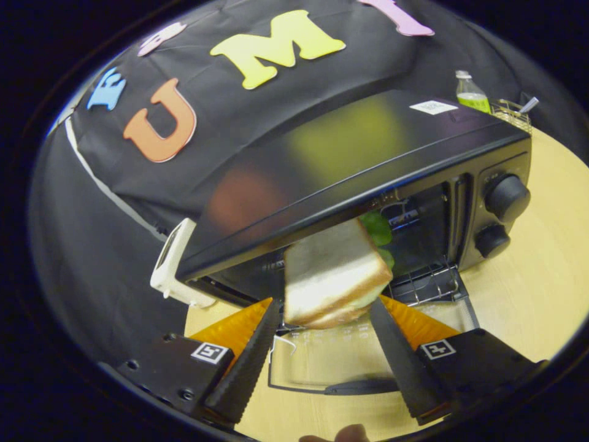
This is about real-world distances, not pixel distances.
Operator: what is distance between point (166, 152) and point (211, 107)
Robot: They're about 241 millimeters apart.
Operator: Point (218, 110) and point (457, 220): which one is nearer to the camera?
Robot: Going with point (457, 220).
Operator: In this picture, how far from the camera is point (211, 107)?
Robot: 474 millimeters, roughly.
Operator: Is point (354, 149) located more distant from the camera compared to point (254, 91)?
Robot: No
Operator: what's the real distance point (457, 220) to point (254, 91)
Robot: Just about 608 millimeters.
